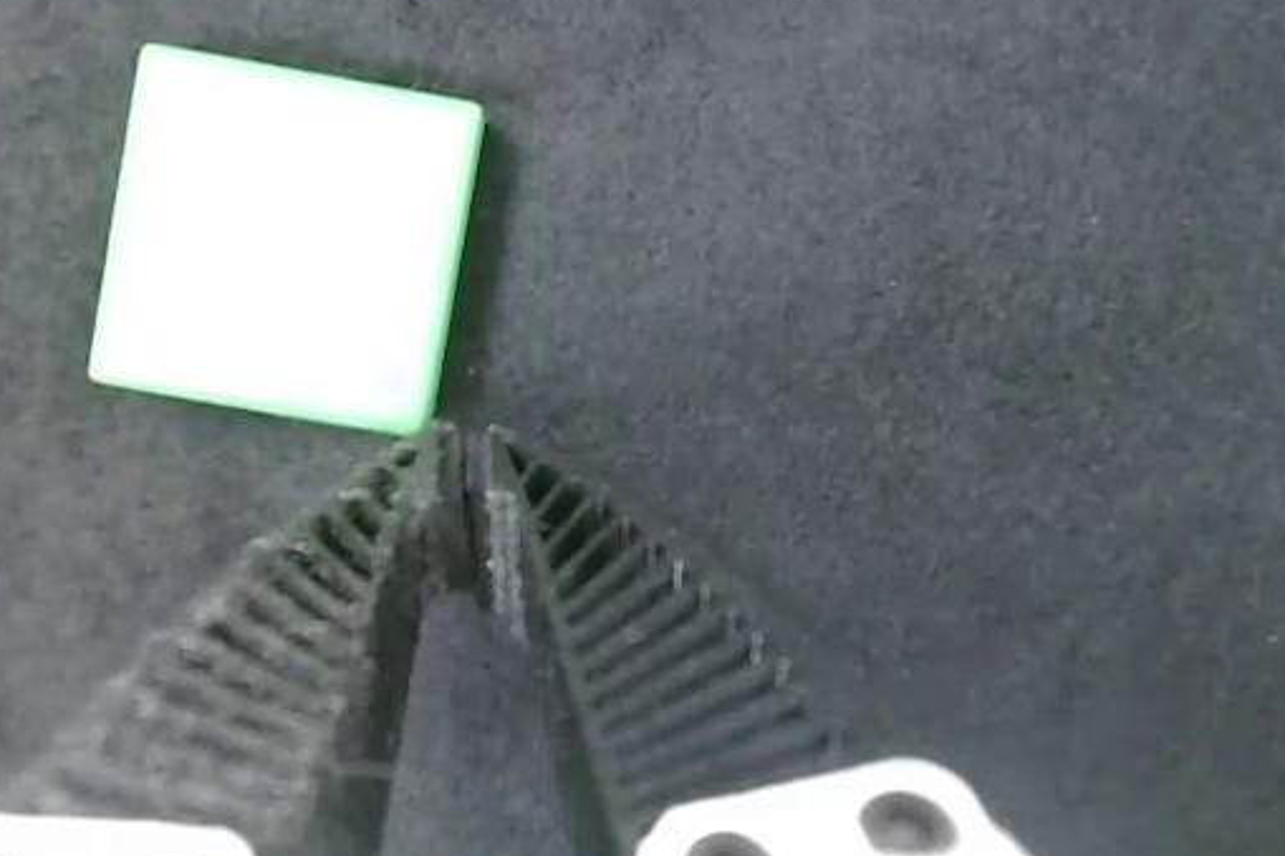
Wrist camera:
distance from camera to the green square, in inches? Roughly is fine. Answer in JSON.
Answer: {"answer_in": 5}
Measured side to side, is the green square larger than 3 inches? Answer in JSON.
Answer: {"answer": false}
